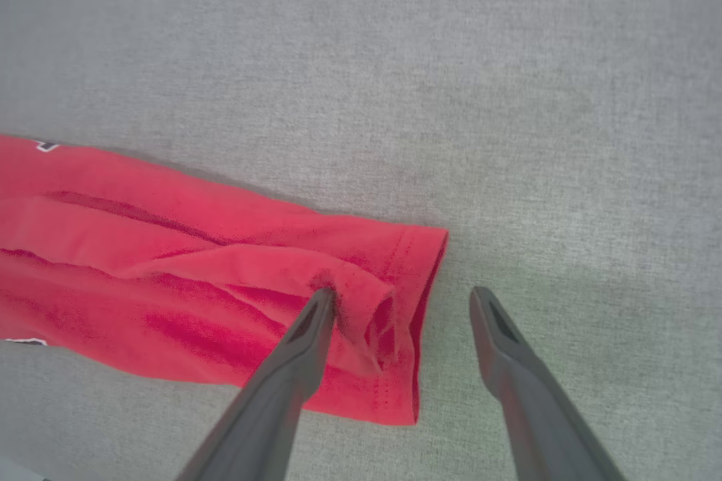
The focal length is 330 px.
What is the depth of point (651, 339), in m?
0.13
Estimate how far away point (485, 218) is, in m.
0.15
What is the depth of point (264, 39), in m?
0.18
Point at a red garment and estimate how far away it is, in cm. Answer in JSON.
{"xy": [141, 264], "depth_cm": 14.6}
